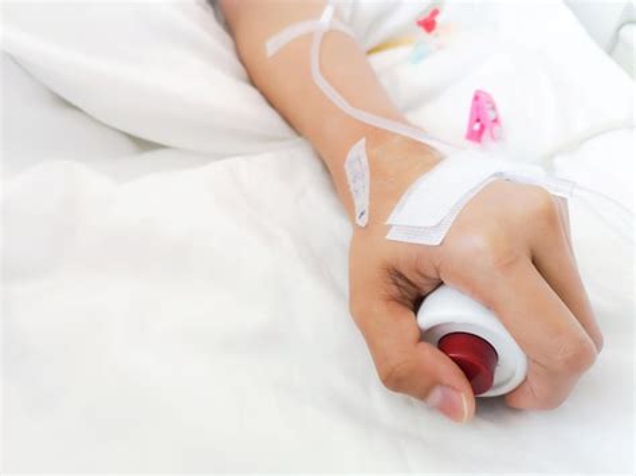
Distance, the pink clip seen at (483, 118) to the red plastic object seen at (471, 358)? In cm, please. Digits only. 15.0
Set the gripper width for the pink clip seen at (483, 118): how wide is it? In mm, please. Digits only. 13
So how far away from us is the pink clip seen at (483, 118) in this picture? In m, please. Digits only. 0.398
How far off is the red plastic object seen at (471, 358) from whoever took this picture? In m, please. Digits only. 0.284
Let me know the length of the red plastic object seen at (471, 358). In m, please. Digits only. 0.022
